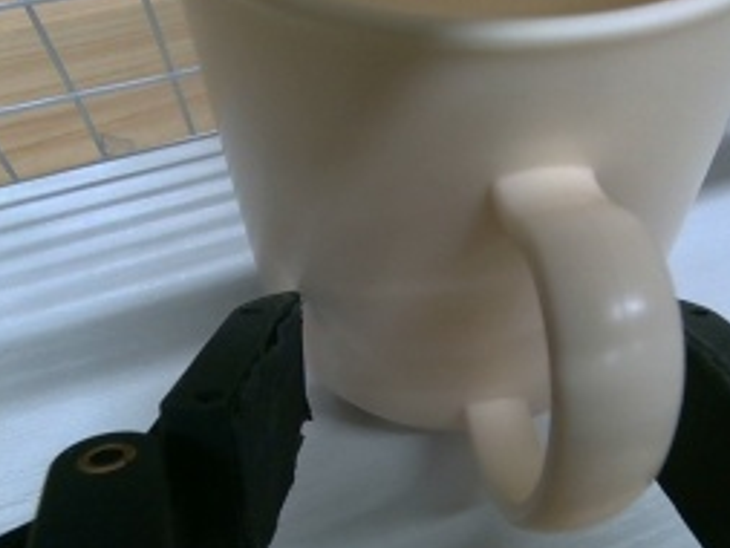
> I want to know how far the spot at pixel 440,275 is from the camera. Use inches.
3.2 inches
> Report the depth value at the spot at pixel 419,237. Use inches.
3.2 inches
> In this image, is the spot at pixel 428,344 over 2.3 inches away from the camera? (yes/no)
yes
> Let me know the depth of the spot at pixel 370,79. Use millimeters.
62 millimeters
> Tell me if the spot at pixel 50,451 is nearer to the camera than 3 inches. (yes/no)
no
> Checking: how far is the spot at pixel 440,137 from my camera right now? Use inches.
2.5 inches
